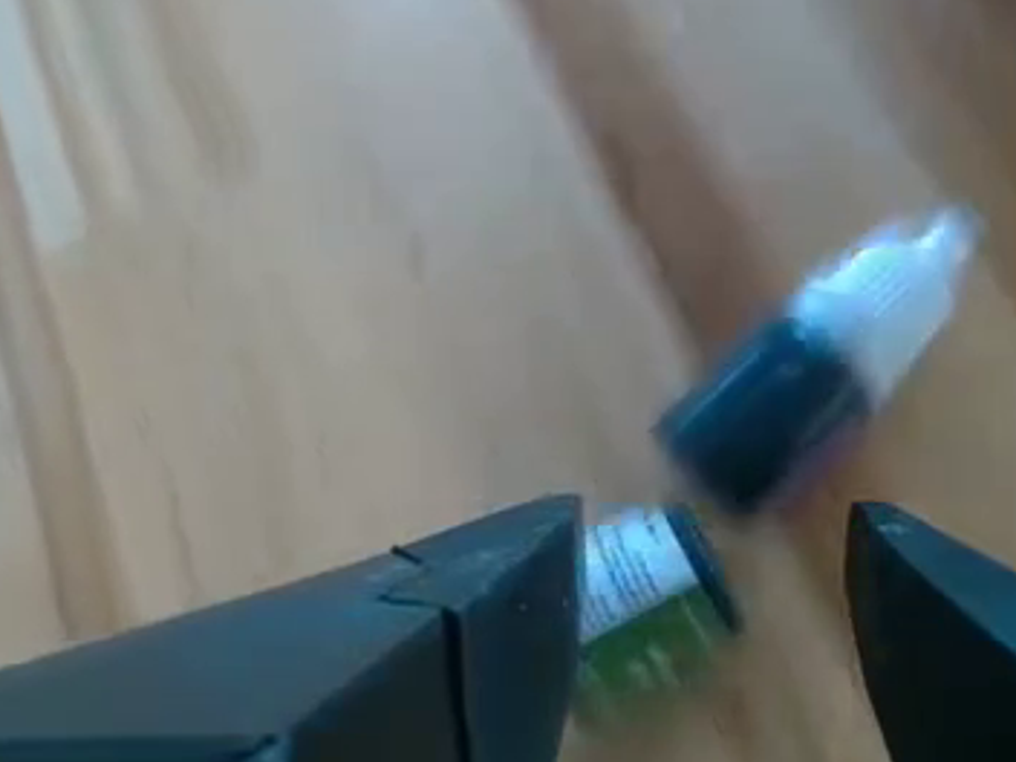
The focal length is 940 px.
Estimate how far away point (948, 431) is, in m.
0.12
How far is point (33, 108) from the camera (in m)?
0.15
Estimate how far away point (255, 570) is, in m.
0.13
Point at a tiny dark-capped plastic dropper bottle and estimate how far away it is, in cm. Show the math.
Location: (783, 402)
Edge pixels: (788, 301), (881, 400)
Size in pixels = sqrt((881 - 788)^2 + (400 - 301)^2) = 136 px
Physical size ≈ 1.7 cm
Depth = focal length * physical size / size in pixels = 940 * 1.7 / 136 = 11.8 cm
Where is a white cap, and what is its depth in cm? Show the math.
Location: (873, 301)
Edge pixels: (860, 244), (942, 325)
Size in pixels = sqrt((942 - 860)^2 + (325 - 244)^2) = 115 px
Physical size ≈ 1.5 cm
Depth = focal length * physical size / size in pixels = 940 * 1.5 / 115 = 12.3 cm
